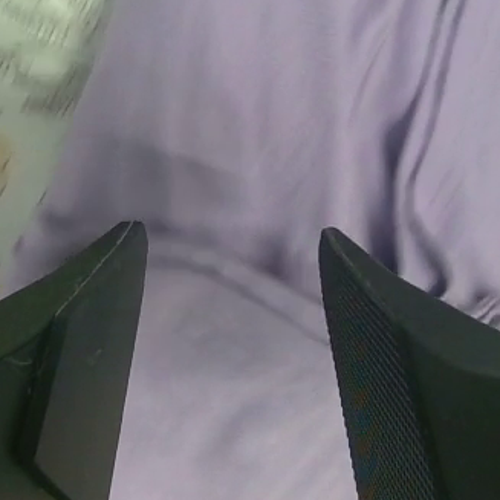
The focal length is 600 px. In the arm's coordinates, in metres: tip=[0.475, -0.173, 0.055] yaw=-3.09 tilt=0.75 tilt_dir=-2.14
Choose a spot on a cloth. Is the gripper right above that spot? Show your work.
Cloth: pixel (392, 0)
Going straight down, the gripper lands at: (172, 198)
Offset right in the picture ≈ 0.078 m
Offset up in the picture ≈ 0.057 m
Picture right, in the arm's axes = (cos(yaw), sin(yaw)) = (cos(-3.09), sin(-3.09)) = (-0.999, -0.052)
Picture up, in the arm's axes = (-sin(yaw), cos(yaw)) = (0.052, -0.999)
Move = offset right × picture right + offset up × picture up = 0.078 × (-0.999, -0.052) + 0.057 × (0.052, -0.999) = (-0.075, -0.061) m
New position = tip + move = (0.475, -0.173) + (-0.075, -0.061) = (0.400, -0.234) m
Distance to move = √((-0.075)² + (-0.061)²) = 0.097 m
Lined up (within 0.02 m)? 0.097 ≥ 0.02, so no
